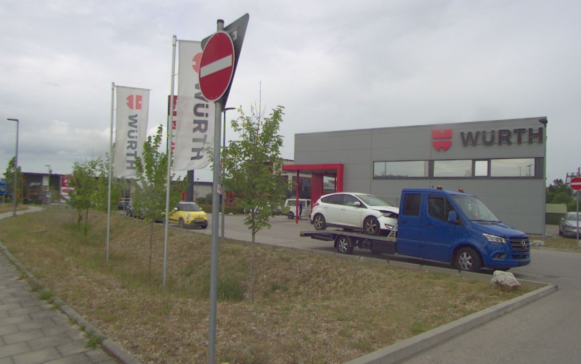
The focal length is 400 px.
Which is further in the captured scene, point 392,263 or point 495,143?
point 495,143

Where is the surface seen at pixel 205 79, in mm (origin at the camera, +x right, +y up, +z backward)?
(-760, 878, -3595)

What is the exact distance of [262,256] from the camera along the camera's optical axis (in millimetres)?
14482

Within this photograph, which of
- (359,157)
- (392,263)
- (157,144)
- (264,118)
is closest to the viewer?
(264,118)

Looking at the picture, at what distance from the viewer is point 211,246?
1750 centimetres

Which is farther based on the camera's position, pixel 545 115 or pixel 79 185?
pixel 79 185

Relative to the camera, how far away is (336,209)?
581 inches

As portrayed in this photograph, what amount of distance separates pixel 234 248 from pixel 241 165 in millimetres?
7895

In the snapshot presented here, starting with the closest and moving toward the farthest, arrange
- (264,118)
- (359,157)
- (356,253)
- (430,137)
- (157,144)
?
(264,118) < (356,253) < (157,144) < (430,137) < (359,157)

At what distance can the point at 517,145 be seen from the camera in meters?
23.8

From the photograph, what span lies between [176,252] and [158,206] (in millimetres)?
3710

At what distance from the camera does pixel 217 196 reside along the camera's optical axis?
3497mm

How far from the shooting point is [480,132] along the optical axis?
2477 cm

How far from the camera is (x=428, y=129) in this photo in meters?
26.4

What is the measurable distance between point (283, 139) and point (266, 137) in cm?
42

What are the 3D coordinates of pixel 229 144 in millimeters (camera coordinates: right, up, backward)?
(-1624, 949, -10707)

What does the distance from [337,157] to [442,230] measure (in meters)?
18.5

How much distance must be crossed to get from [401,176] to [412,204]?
49.9 ft

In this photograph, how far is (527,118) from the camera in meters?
23.6

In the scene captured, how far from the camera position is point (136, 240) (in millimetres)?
24053

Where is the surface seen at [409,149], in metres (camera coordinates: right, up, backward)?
(7.90, 2.05, -26.92)

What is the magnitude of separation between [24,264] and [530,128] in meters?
25.1

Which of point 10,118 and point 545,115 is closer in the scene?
point 545,115
